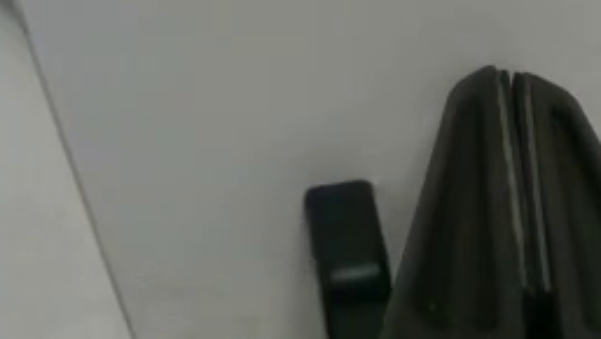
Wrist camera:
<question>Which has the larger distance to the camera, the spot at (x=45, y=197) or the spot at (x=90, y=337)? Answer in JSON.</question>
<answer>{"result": "spot at (x=45, y=197)"}</answer>
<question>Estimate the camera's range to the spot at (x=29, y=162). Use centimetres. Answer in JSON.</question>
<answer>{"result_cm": 150}</answer>
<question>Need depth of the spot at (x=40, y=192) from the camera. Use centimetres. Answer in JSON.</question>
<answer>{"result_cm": 141}</answer>
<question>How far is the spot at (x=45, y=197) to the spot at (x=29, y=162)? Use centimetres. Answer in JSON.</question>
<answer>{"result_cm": 13}</answer>
